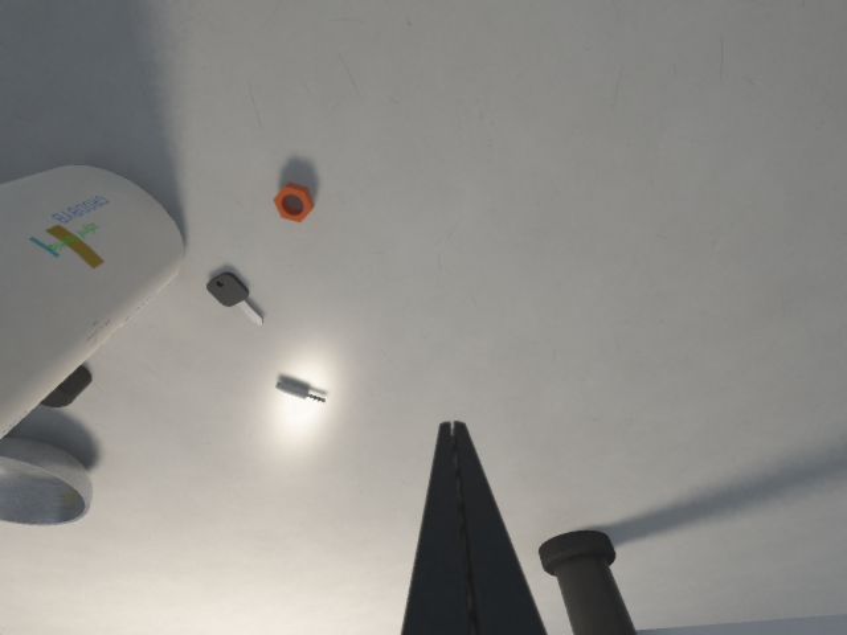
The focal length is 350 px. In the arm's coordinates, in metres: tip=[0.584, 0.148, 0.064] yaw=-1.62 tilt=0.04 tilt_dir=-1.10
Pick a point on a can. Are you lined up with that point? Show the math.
Can: at (73, 273)
Spot straight below the gripper: (430, 278)
Error right in the image ~ -0.132 m
Error up in the image ~ 0.045 m
Image right, in the arm's axes = (cos(yaw), sin(yaw)) = (cos(-1.62), sin(-1.62)) = (-0.049, -0.999)
Image up, in the arm's axes = (-sin(yaw), cos(yaw)) = (0.999, -0.049)
Move = error right * image right + error up * image up = -0.132 * (-0.049, -0.999) + 0.045 * (0.999, -0.049) = (0.051, 0.130) m
Goal = tip + move = (0.584, 0.148) + (0.051, 0.130) = (0.635, 0.278) m
Distance to move = sqrt(0.051**2 + 0.130**2) = 0.140 m
Lined up (within 0.02 m)? 0.140 >= 0.02, so no
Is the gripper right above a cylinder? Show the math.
Cylinder: at (69, 389)
Spot straight below the gripper: (430, 278)
Error right in the image ~ -0.231 m
Error up in the image ~ -0.062 m
Image right, in the arm's axes = (cos(yaw), sin(yaw)) = (cos(-1.62), sin(-1.62)) = (-0.049, -0.999)
Image up, in the arm's axes = (-sin(yaw), cos(yaw)) = (0.999, -0.049)
Move = error right * image right + error up * image up = -0.231 * (-0.049, -0.999) + (-0.062) * (0.999, -0.049) = (-0.051, 0.234) m
Goal = tip + move = (0.584, 0.148) + (-0.051, 0.234) = (0.533, 0.382) m
Distance to move = sqrt((-0.051)**2 + 0.234**2) = 0.239 m
Lined up (within 0.02 m)? 0.239 >= 0.02, so no
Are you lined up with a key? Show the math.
Key: at (233, 294)
Spot straight below the gripper: (430, 278)
Error right in the image ~ -0.116 m
Error up in the image ~ -0.005 m
Image right, in the arm's axes = (cos(yaw), sin(yaw)) = (cos(-1.62), sin(-1.62)) = (-0.049, -0.999)
Image up, in the arm's axes = (-sin(yaw), cos(yaw)) = (0.999, -0.049)
Move = error right * image right + error up * image up = -0.116 * (-0.049, -0.999) + (-0.005) * (0.999, -0.049) = (0.001, 0.116) m
Goal = tip + move = (0.584, 0.148) + (0.001, 0.116) = (0.585, 0.264) m
Distance to move = sqrt(0.001**2 + 0.116**2) = 0.116 m
Lined up (within 0.02 m)? 0.116 >= 0.02, so no
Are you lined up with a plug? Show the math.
Plug: at (298, 392)
Spot straight below the gripper: (430, 278)
Error right in the image ~ -0.095 m
Error up in the image ~ -0.087 m
Image right, in the arm's axes = (cos(yaw), sin(yaw)) = (cos(-1.62), sin(-1.62)) = (-0.049, -0.999)
Image up, in the arm's axes = (-sin(yaw), cos(yaw)) = (0.999, -0.049)
Move = error right * image right + error up * image up = -0.095 * (-0.049, -0.999) + (-0.087) * (0.999, -0.049) = (-0.082, 0.099) m
Goal = tip + move = (0.584, 0.148) + (-0.082, 0.099) = (0.502, 0.247) m
Distance to move = sqrt((-0.082)**2 + 0.099**2) = 0.129 m
Lined up (within 0.02 m)? 0.129 >= 0.02, so no
